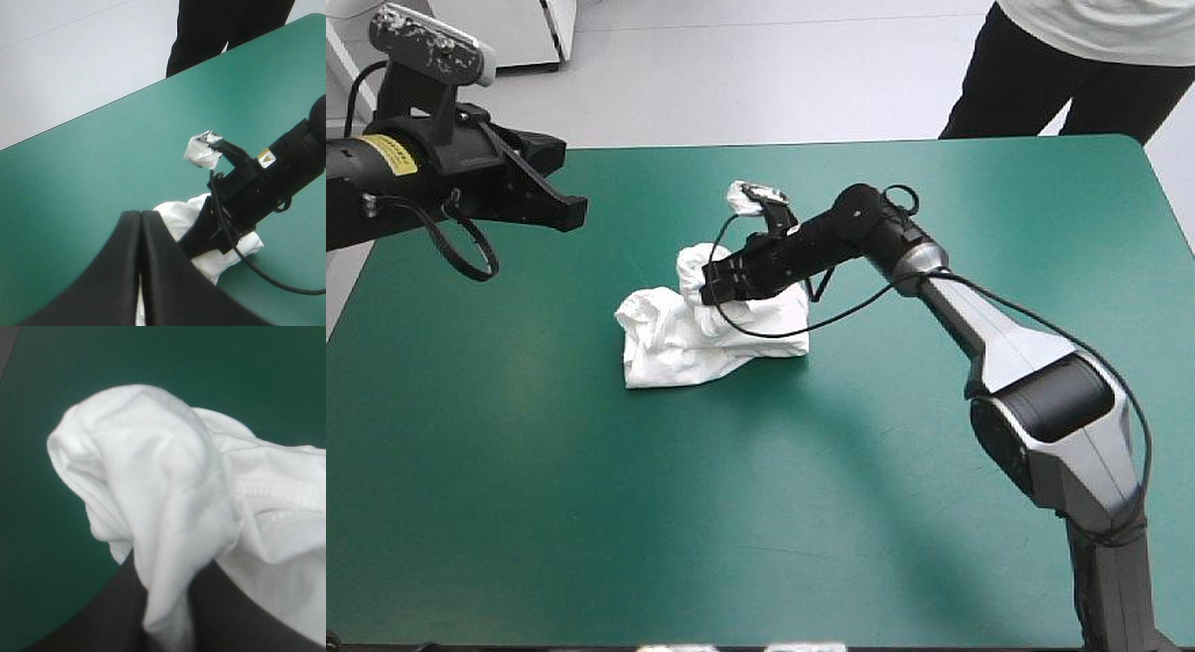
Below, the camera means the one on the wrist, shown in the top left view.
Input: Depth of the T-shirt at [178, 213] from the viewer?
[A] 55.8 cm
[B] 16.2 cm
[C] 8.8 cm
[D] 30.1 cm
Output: A
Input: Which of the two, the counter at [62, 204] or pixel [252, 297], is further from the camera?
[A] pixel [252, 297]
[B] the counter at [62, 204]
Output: B
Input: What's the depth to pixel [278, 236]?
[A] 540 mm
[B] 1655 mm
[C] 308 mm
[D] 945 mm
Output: A
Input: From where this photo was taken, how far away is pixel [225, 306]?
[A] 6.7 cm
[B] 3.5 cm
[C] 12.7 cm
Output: A
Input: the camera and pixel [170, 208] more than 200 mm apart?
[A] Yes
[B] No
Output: A
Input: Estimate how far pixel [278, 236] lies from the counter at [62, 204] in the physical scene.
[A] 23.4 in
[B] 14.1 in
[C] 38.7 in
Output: B
